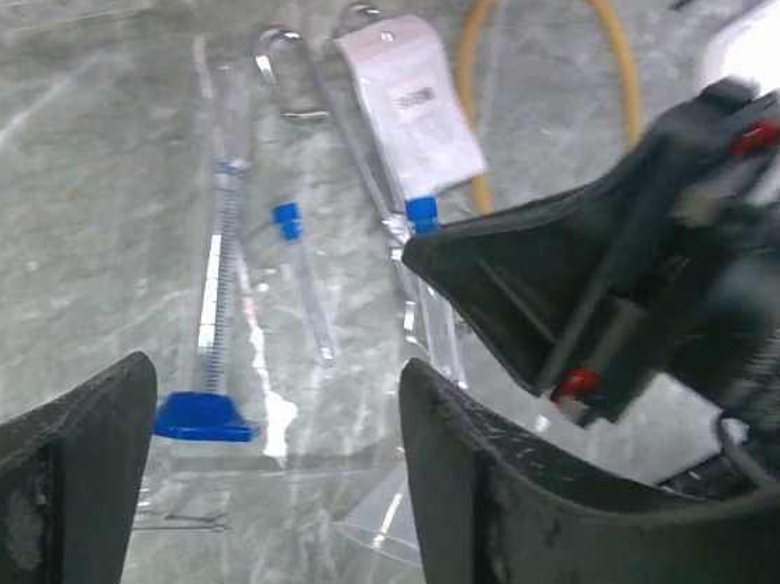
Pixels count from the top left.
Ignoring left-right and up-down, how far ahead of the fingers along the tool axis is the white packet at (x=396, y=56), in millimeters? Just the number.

219

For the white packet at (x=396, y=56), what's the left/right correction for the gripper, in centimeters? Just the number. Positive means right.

5.4

